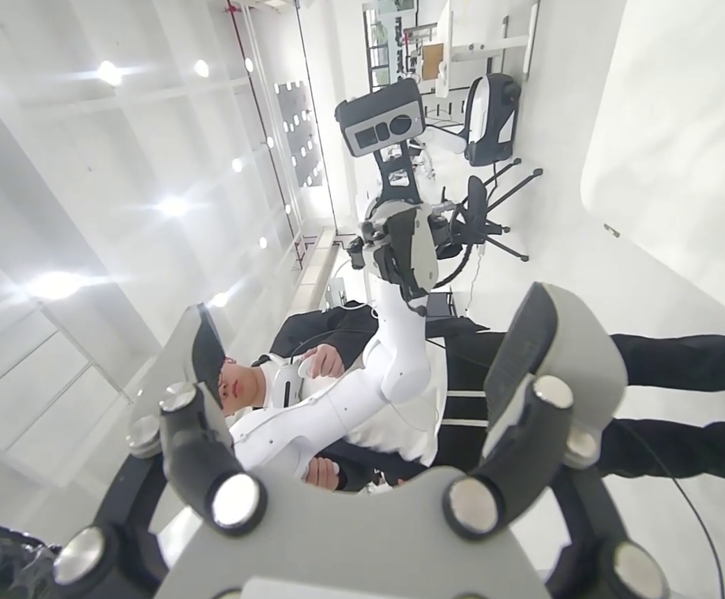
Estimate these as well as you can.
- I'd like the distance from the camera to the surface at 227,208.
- 520.6 cm
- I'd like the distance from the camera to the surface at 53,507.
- 335.0 cm
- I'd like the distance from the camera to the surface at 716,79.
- 26.9 cm
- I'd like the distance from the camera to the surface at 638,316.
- 135.6 cm
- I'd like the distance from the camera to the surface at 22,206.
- 307.9 cm
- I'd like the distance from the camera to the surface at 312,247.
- 717.5 cm
